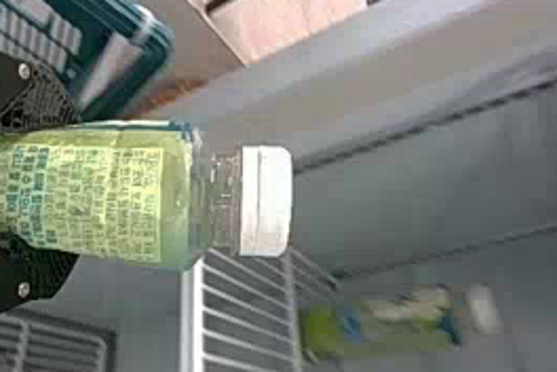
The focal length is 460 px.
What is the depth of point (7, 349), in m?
0.66
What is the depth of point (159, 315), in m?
0.75
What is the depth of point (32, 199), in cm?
13.8
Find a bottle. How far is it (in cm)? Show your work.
Location: (106, 189)
Edges: (66, 129), (66, 250)
Apparent size = 250 - 129 = 121 px
Physical size ≈ 3.8 cm
Distance from the camera = focal length * physical size / apparent size = 460 * 3.8 / 121 = 14.4 cm
